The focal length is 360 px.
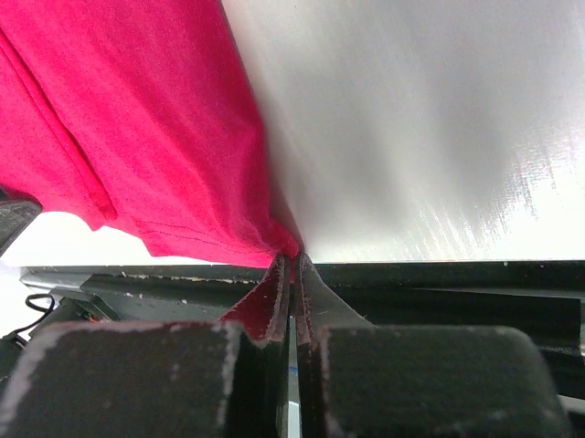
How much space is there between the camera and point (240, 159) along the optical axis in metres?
0.128

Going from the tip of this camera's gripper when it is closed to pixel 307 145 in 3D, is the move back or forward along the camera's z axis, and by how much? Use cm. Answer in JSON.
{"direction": "back", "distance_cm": 3.2}

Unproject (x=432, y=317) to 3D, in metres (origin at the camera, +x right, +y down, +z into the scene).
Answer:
(0.059, 0.043, 0.150)

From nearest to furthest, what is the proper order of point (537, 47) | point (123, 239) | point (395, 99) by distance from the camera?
point (537, 47)
point (395, 99)
point (123, 239)

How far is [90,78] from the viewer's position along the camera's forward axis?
0.141 metres

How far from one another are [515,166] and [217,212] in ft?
0.353

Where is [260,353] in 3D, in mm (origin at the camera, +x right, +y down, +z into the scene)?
(-4, 16, 42)

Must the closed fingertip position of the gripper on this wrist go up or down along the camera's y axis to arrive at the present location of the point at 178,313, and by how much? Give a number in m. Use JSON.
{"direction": "down", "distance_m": 0.066}

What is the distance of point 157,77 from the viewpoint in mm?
123

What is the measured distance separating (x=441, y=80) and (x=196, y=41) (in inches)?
2.77

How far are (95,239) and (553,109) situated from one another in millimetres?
325

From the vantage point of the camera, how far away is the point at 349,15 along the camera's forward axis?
8.5 centimetres

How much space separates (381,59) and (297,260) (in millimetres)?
73

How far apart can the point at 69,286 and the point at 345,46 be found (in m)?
0.509

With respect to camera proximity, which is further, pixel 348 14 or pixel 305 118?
pixel 305 118

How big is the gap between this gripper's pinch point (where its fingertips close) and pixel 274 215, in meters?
0.018

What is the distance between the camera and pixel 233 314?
0.084 metres

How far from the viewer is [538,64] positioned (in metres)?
0.073

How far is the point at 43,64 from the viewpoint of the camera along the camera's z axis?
14.7 centimetres

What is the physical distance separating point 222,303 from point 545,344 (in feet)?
0.593

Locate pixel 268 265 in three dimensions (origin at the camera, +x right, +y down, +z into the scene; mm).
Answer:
(-12, 23, 167)

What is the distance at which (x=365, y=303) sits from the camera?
0.165 m

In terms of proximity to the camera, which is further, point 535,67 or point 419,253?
point 419,253

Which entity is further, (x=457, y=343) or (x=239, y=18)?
(x=239, y=18)

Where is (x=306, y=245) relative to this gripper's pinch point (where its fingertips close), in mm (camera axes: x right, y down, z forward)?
(6, -4, 4)

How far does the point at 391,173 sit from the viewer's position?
0.109 metres

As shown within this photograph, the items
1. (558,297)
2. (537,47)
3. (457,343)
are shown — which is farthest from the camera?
(558,297)
